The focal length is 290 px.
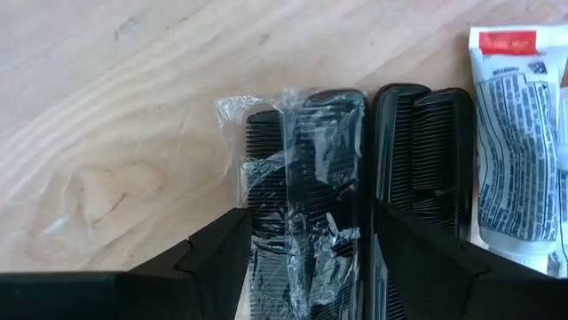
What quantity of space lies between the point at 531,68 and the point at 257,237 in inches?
4.35

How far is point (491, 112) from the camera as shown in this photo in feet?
0.33

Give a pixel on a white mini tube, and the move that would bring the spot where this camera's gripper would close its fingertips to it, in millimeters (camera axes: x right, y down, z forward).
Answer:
(516, 152), offset (69, -23, -12)

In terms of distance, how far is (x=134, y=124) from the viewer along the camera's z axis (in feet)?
0.32

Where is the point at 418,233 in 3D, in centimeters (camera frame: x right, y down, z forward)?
(3.7, 1.9, 7.9)

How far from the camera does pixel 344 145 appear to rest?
101mm

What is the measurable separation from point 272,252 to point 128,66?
8.0 cm

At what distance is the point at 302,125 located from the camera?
9.9 cm

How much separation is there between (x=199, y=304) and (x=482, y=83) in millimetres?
113

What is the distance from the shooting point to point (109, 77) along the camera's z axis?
94 mm

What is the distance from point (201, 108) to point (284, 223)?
50mm

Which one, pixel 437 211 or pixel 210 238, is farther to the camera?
pixel 437 211

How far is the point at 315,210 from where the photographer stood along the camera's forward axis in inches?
4.05

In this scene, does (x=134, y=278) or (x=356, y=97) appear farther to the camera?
(x=356, y=97)

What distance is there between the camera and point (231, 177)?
0.355 feet

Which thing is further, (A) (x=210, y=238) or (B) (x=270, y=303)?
(B) (x=270, y=303)

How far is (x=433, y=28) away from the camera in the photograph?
10.5cm

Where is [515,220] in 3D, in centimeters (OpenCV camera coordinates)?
(8.0, 2.0, 9.9)
